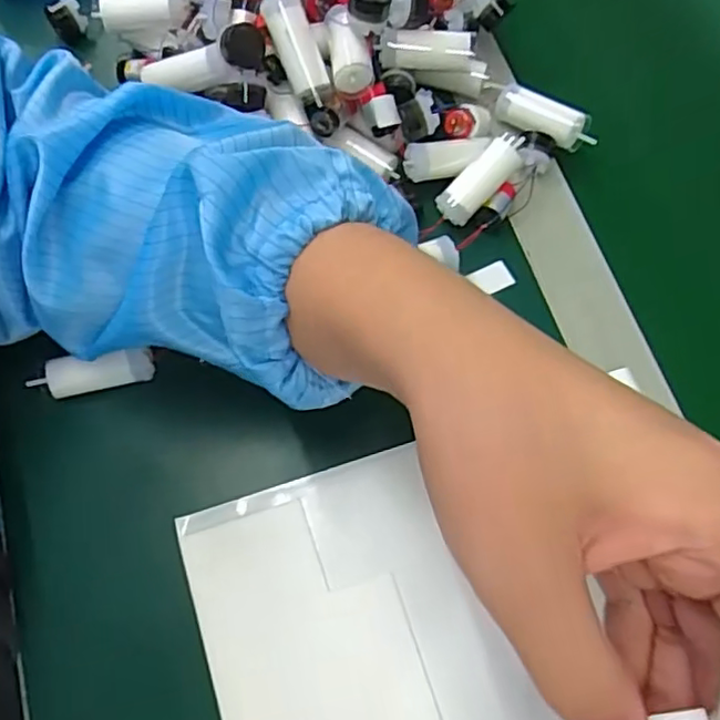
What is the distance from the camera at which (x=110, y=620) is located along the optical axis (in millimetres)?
340

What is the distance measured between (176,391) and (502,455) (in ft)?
0.69

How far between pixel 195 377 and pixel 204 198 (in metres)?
0.15

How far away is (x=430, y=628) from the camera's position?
0.30 meters

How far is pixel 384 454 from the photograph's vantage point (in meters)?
0.33

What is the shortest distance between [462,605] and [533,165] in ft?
0.78

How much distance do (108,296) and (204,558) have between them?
131 millimetres

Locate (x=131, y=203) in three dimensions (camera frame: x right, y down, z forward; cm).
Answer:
(-8.4, -5.8, 24.5)

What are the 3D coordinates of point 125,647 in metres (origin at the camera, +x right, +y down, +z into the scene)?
(-0.120, 0.147, 0.341)

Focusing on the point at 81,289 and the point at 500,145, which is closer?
the point at 81,289

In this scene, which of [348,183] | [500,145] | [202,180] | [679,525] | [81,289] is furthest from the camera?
[500,145]

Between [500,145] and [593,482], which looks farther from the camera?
[500,145]

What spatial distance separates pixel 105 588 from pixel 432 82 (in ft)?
1.09

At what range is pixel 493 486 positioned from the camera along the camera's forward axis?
0.573 ft

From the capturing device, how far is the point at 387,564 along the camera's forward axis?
12.21 inches

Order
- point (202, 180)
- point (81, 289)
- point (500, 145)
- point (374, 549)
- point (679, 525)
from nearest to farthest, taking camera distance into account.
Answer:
point (679, 525), point (202, 180), point (81, 289), point (374, 549), point (500, 145)

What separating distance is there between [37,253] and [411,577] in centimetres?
21.3

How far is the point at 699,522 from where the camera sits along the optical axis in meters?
0.16

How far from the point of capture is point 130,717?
1.097 ft

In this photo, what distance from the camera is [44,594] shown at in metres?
0.34

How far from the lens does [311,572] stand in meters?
0.31

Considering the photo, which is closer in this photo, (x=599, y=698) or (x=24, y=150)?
(x=599, y=698)

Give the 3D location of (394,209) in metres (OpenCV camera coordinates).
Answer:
(0.013, -0.057, 0.252)
